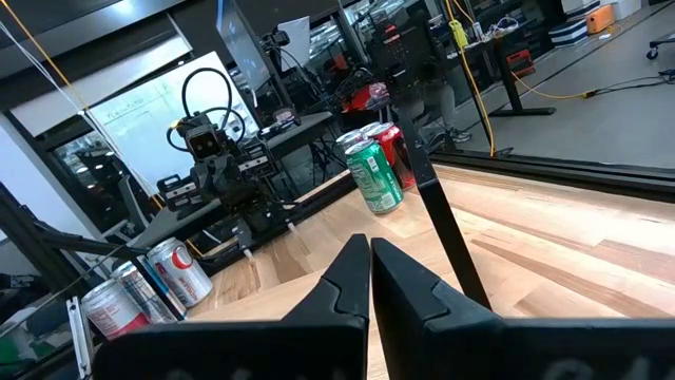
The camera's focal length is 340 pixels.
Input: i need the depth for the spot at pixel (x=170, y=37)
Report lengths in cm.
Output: 323.7
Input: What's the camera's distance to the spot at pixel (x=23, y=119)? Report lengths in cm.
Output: 306.5
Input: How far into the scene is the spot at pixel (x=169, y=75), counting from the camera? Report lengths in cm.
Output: 319.6
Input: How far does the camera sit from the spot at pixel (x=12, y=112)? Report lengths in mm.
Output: 3020
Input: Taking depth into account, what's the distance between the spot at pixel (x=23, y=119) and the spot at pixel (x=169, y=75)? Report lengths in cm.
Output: 133.9
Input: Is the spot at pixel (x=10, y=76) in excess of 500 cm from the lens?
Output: no
